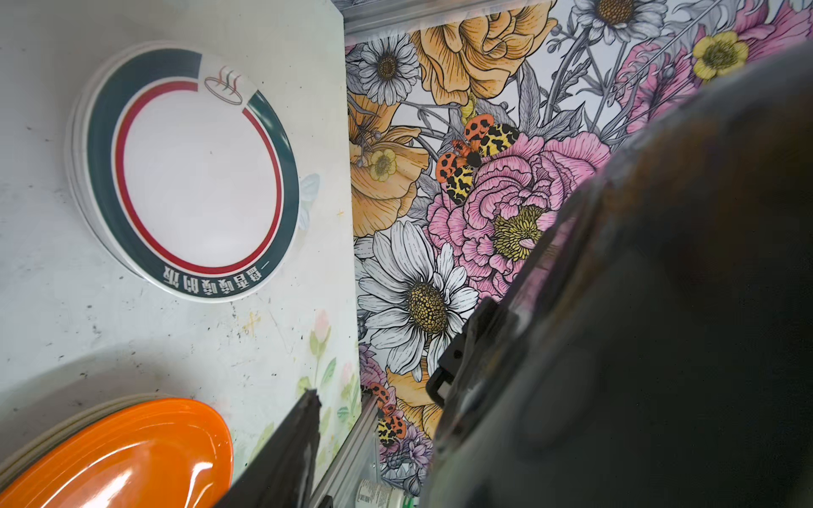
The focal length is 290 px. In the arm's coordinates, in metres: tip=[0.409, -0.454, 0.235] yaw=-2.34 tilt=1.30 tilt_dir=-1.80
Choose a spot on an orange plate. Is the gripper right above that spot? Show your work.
Orange plate: pixel (153, 457)
Spot straight below the gripper: (22, 349)
Gap right in the picture ≈ 0.060 m
Gap up in the picture ≈ -0.088 m
Picture right, in the arm's axes = (cos(yaw), sin(yaw)) = (cos(-2.34), sin(-2.34)) = (-0.696, -0.718)
Picture up, in the arm's axes = (-sin(yaw), cos(yaw)) = (0.718, -0.696)
Move = gap right · picture right + gap up · picture up = 0.060 · (-0.696, -0.718) + (-0.088) · (0.718, -0.696) = (-0.105, 0.018) m
Target = tip + move = (0.409, -0.454) + (-0.105, 0.018) = (0.304, -0.436) m
Distance to move = √((-0.105)² + 0.018²) = 0.107 m
Lined up (within 0.02 m)? 0.107 ≥ 0.02, so no
